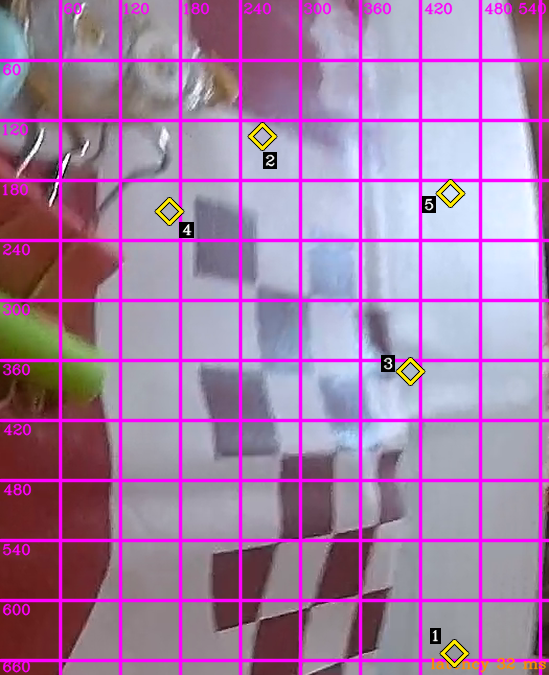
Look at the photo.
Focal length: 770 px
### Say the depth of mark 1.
41.5 cm

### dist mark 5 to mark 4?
21.4 cm

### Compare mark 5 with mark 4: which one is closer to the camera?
Mark 4

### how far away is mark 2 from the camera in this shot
30.5 cm

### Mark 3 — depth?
37.9 cm

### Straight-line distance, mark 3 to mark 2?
13.9 cm

